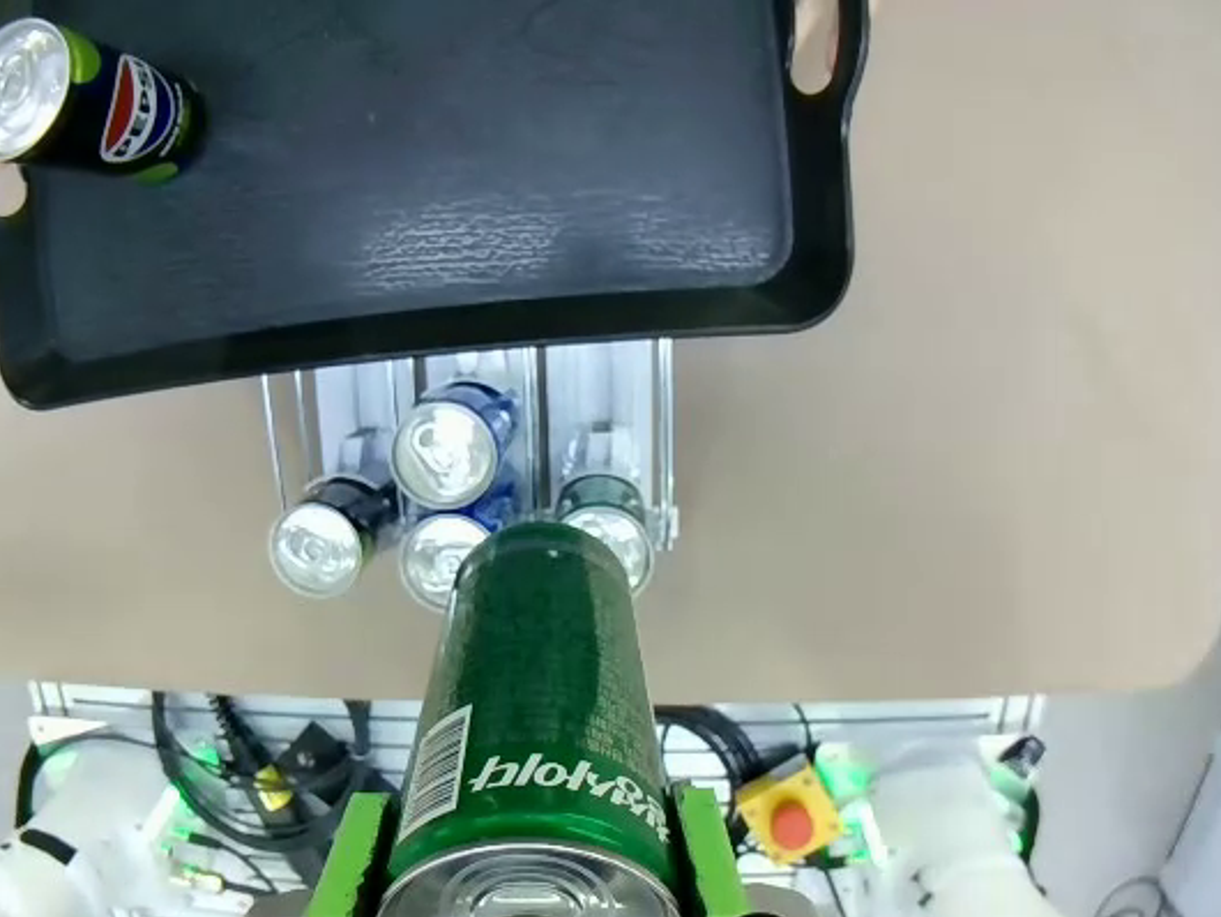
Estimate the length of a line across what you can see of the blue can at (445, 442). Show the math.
Actual span ≈ 5.0 cm
Edge pixels: (400, 428), (501, 460)
Apparent span = √((501 − 400)² + (460 − 428)²) = 106 px
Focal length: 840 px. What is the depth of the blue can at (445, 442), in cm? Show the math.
Distance = focal length × actual span ÷ apparent span = 840 × 5.0 ÷ 106 = 39.6 cm
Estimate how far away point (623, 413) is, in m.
0.509
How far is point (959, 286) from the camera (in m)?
0.472
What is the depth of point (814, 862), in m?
0.726
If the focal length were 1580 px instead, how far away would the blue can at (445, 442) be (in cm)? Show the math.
Distance = focal length × actual span ÷ apparent span = 1580 × 5.0 ÷ 106 = 74.5 cm
